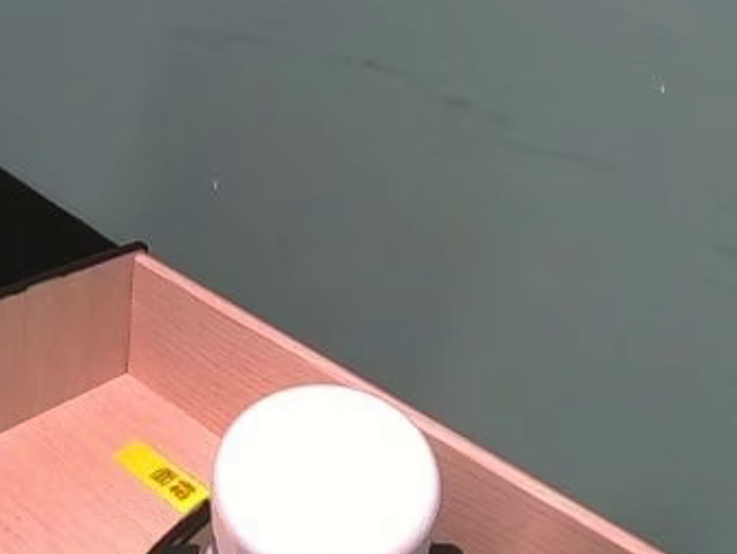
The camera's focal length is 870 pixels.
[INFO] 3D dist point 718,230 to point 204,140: 29 cm.
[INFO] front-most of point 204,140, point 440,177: Point 440,177.
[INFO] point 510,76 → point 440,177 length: 6 cm.
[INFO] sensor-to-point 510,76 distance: 39 cm.
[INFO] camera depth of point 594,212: 38 cm.
